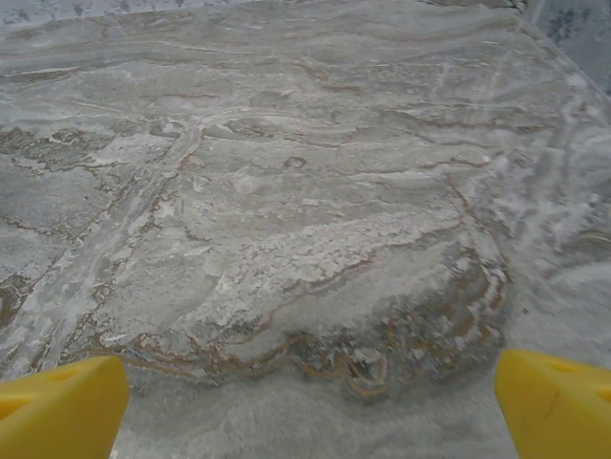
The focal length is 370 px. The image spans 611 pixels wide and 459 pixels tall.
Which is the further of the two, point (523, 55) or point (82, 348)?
point (523, 55)

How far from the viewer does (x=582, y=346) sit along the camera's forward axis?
0.543 feet

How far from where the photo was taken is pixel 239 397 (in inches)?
6.30

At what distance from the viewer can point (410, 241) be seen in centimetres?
20.5

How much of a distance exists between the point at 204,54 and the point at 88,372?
1.070ft

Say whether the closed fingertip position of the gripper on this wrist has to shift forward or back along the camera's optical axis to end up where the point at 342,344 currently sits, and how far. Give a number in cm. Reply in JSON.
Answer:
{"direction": "forward", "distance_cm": 7.8}

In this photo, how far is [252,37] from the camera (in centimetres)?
35.6

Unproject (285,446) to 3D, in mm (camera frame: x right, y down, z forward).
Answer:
(-8, 86, 148)

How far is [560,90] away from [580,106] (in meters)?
0.022

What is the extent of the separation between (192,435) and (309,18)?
1.234ft

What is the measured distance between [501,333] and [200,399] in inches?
5.47

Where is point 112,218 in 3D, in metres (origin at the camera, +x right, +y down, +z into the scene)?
(-0.118, -0.007, 0.225)

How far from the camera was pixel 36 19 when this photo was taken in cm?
40.4

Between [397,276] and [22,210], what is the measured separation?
23.2cm

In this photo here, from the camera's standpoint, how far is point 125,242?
213mm

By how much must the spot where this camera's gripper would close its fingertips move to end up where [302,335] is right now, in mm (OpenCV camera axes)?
(-3, 14, 82)

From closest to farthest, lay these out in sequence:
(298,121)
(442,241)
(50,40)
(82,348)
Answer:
(82,348) < (442,241) < (298,121) < (50,40)

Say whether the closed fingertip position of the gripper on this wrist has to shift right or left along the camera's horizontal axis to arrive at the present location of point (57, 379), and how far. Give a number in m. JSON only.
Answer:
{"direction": "left", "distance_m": 0.054}

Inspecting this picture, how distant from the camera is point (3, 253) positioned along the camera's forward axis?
0.698ft

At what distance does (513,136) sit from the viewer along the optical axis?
253mm

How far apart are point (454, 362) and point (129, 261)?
17.4 cm

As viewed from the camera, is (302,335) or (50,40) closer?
(302,335)

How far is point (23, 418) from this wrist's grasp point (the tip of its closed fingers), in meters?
0.058

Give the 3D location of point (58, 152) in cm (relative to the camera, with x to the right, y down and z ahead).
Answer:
(-17.8, -5.6, 26.5)

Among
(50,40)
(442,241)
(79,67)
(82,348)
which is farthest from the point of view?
(50,40)

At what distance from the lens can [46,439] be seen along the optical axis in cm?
6.8
